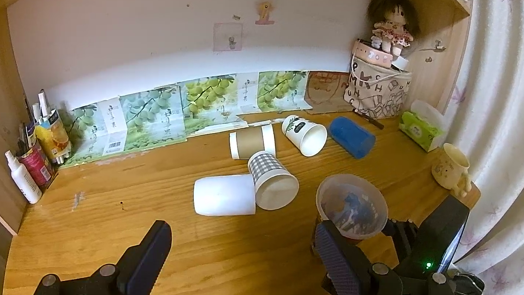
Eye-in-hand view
Which is safer from a crop that removes the top part of the photo, the white printed cup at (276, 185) or the doll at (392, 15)?
Answer:
the white printed cup
Which direction, right or left from the camera's perspective, does the doll travel if someone pushes it directly away from the white printed cup?
Answer:
right
After a left-right flip of the image, is the doll to the left or right of the white printed cup?
Answer:
left
